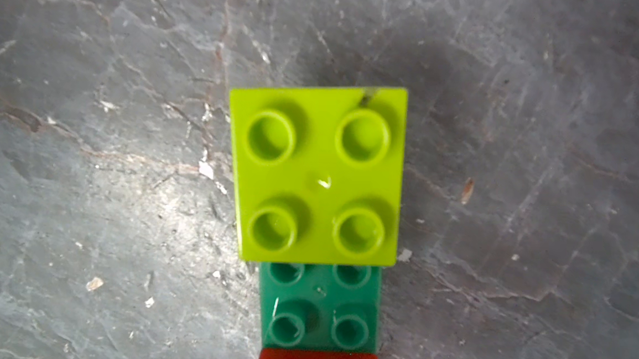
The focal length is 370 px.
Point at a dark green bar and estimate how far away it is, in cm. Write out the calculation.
Location: (320, 306)
Edges: (260, 306), (378, 310)
Span in pixels = sqrt((378 - 260)^2 + (310 - 306)^2) = 118 px
Actual span ≈ 2.9 cm
Depth = focal length * actual span / span in pixels = 370 * 2.9 / 118 = 9.1 cm
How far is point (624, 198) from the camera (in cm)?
10.4
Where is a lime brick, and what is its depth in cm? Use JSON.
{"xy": [316, 174], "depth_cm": 7.6}
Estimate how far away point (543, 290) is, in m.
0.113
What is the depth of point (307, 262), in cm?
8.1
